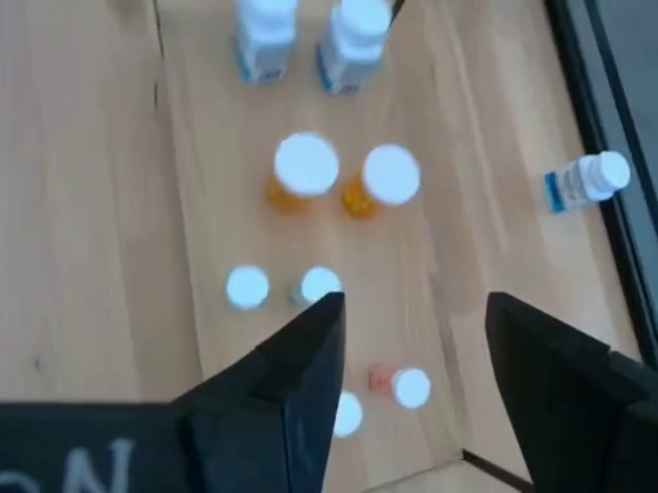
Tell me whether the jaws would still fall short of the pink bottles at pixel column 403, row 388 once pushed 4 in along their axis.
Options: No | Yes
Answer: Yes
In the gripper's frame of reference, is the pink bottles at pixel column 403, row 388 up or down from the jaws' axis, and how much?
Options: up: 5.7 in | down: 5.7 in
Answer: down: 5.7 in
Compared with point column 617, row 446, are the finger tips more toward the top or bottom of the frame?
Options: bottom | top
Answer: top
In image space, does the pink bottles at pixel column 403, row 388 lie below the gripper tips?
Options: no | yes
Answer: yes
